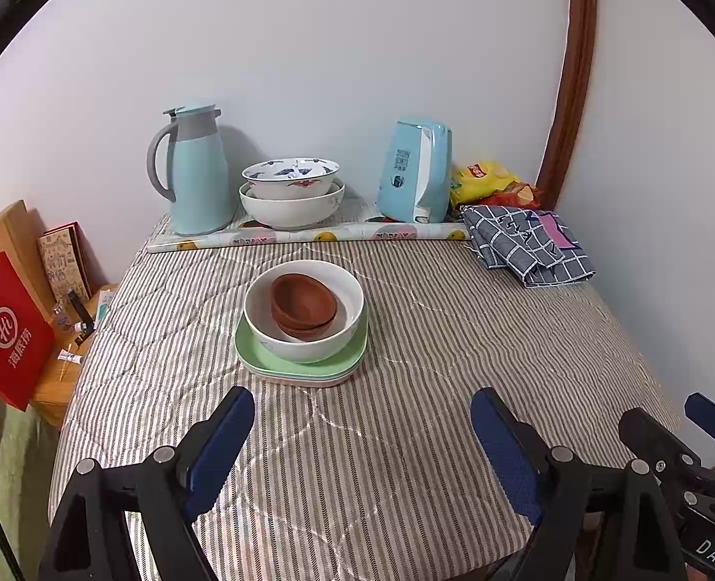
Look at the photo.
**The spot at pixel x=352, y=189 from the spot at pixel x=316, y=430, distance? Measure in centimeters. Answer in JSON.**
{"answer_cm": 55.3}

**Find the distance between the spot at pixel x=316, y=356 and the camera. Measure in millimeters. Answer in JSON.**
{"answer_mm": 286}

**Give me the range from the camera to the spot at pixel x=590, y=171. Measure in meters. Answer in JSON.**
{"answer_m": 0.579}

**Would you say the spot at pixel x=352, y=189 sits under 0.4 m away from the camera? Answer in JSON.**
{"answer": false}

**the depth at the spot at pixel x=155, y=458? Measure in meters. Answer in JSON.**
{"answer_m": 0.065}

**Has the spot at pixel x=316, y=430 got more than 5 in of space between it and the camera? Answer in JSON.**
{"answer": true}

